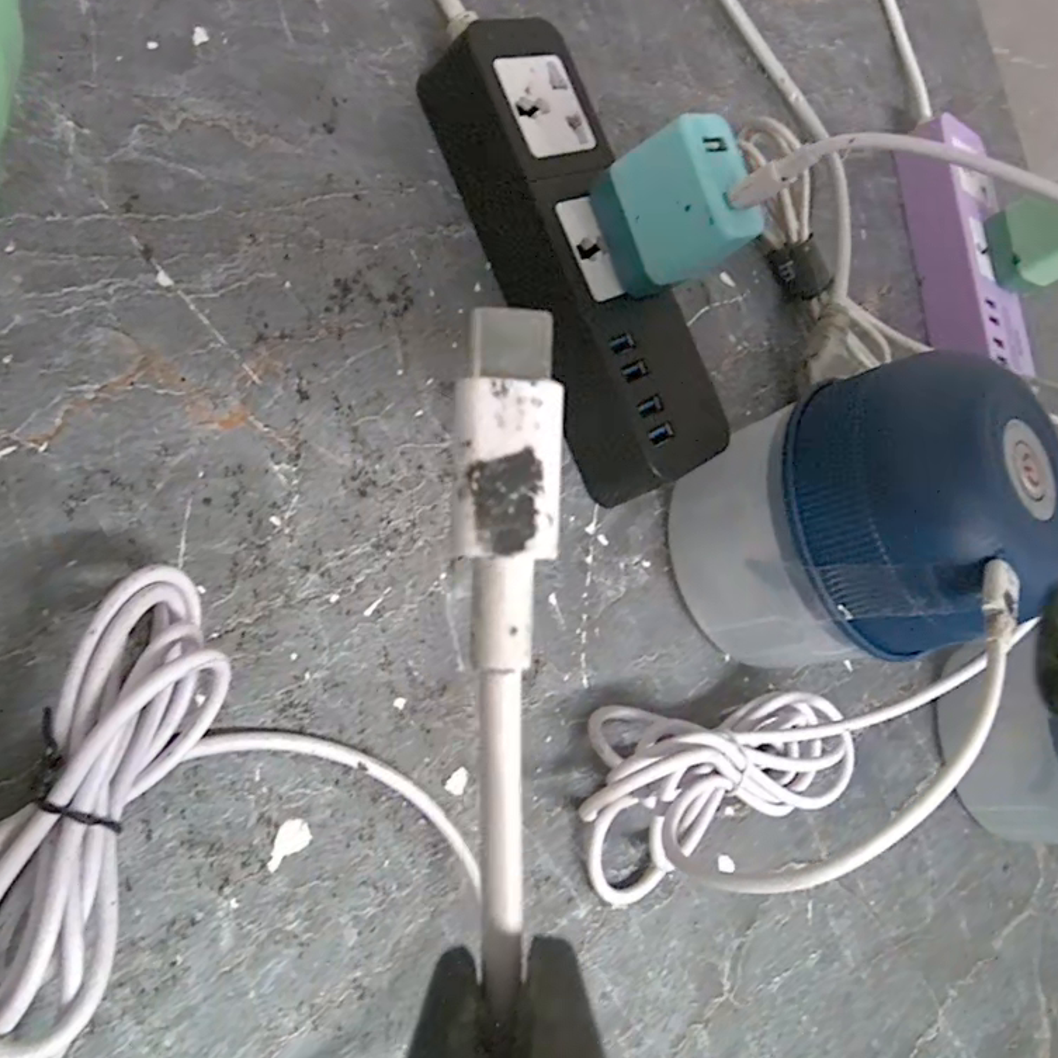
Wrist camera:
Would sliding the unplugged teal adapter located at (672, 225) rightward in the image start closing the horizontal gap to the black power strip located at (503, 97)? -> no
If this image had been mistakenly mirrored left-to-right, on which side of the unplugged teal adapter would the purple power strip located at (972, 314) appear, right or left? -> left
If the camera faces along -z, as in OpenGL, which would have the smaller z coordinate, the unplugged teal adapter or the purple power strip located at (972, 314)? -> the purple power strip
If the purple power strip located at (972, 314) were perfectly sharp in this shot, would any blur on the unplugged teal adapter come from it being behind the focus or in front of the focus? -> in front of the focus
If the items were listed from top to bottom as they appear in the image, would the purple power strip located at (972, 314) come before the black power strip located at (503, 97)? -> no
